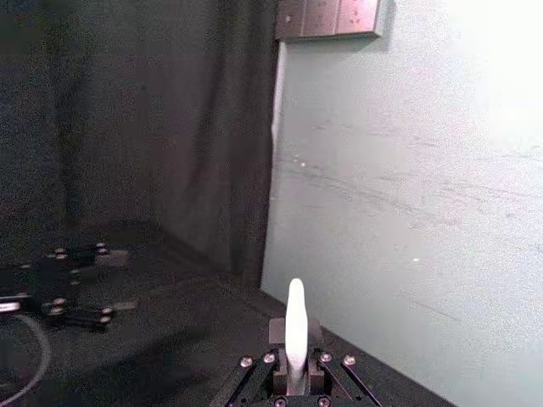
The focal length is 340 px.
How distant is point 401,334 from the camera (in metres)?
0.745

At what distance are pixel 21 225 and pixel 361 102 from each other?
78.2cm

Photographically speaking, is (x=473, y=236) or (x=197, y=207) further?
(x=197, y=207)

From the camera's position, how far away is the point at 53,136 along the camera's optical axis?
2.268 ft

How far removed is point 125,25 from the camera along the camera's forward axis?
69.8 cm

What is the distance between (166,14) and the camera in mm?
732

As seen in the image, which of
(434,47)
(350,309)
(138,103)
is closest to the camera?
(434,47)

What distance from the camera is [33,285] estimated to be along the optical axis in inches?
12.57

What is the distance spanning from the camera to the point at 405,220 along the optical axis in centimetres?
70.6

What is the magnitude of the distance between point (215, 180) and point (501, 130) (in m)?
0.643

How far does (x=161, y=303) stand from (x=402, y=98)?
0.595 metres

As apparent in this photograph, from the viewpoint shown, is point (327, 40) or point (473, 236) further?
point (327, 40)

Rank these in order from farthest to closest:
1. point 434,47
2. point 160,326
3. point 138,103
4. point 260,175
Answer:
1. point 260,175
2. point 138,103
3. point 434,47
4. point 160,326

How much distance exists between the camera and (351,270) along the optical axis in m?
0.810

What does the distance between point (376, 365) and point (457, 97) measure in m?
0.491

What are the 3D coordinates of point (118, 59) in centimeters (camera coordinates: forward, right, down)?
(71.3, -32.8, -31.1)

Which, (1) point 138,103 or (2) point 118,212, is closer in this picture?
(1) point 138,103

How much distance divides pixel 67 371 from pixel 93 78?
1.897ft

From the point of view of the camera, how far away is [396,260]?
73.0 cm

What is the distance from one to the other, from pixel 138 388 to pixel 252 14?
80.4 centimetres

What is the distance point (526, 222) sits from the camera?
567 mm

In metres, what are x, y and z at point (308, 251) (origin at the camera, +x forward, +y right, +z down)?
(0.894, 0.100, 0.126)

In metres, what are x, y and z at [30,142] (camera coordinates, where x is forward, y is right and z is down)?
(0.667, -0.484, -0.125)
